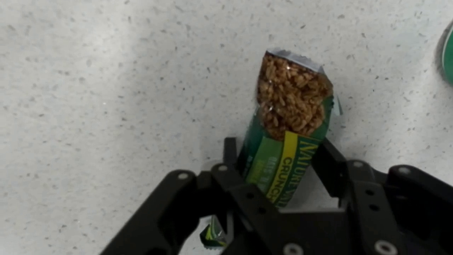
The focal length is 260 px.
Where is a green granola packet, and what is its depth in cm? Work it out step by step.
Location: (288, 126)
Edges: (250, 121), (323, 139)
Size in the image = sqrt((323 - 250)^2 + (139 - 121)^2) = 75 px
Actual size ≈ 3.9 cm
Depth = focal length * actual size / size in the image = 260 * 3.9 / 75 = 13.5 cm
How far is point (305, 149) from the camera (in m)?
0.14
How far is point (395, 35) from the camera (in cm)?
15.4
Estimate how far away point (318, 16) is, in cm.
14.4
